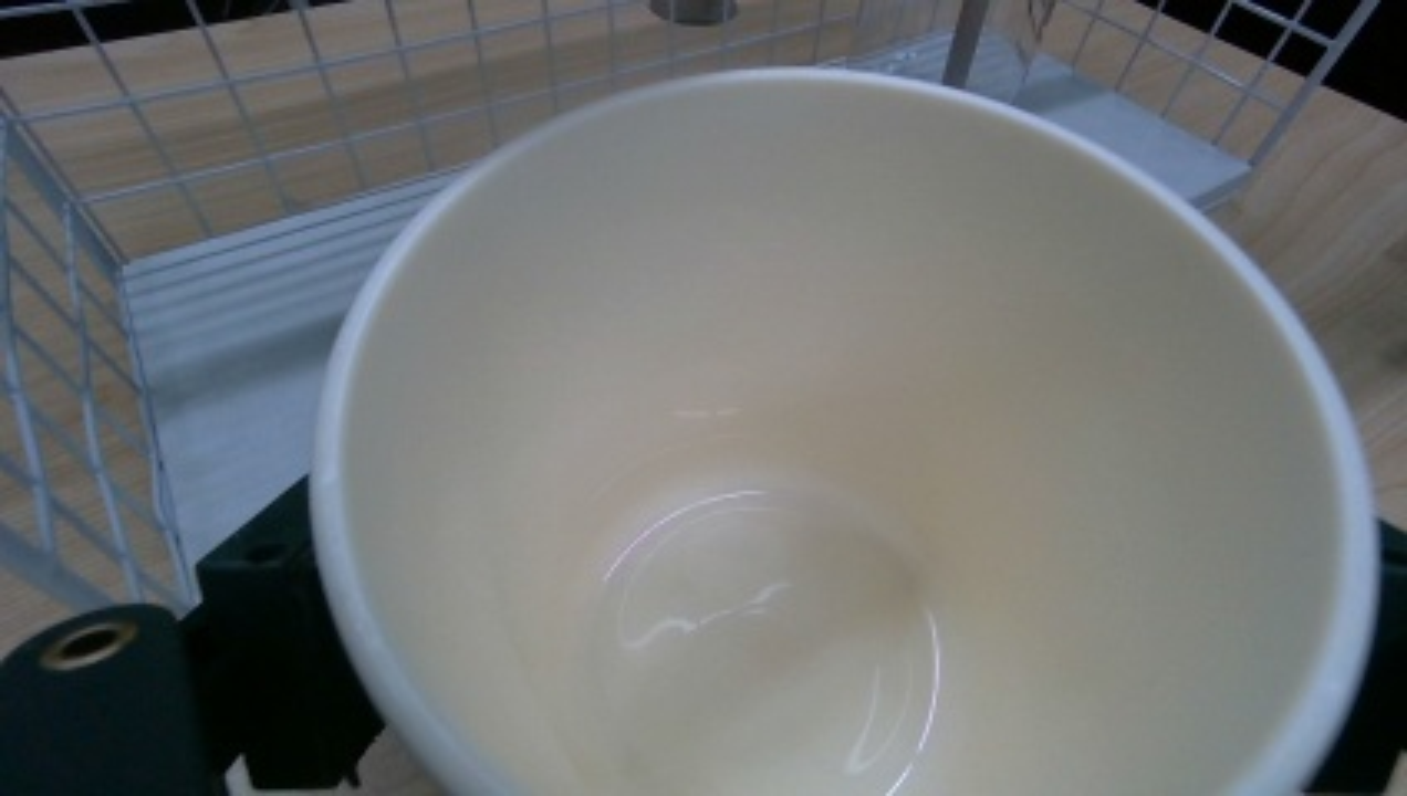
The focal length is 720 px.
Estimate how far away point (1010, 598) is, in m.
0.10
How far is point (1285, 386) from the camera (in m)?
0.07
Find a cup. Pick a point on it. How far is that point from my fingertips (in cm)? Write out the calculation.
Where the fingertips would meet: at (765, 446), depth ≈ 11.4 cm
Cup: at (831, 412), depth ≈ 12.9 cm
Ahead = object depth − fingertip depth = 12.9 − 11.4 = 1.5 cm
Right of the fingertips ≈ 1.3 cm
Down from the fingertips ≈ -0.5 cm
Distance = √(ahead² + right² + down²) = √(1.5² + 1.3² + (-0.5)²) = 2.0 cm
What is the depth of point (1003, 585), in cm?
10.5
